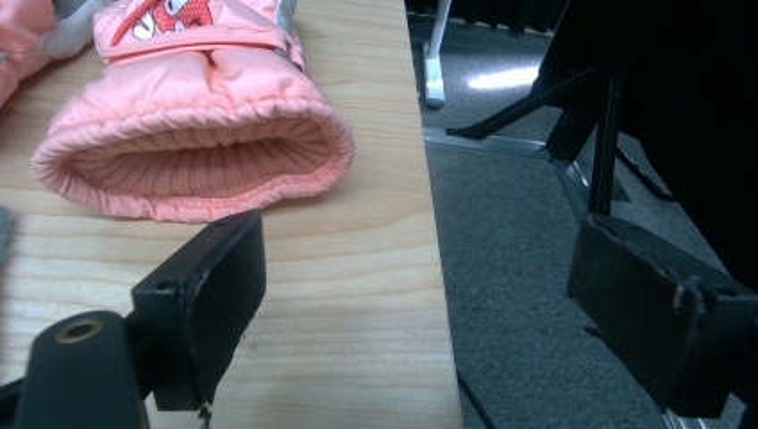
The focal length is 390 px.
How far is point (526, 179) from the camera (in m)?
1.204
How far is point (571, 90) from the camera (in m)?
1.128
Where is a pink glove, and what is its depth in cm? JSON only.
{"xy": [193, 149], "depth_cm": 13.9}
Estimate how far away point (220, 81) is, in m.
0.126
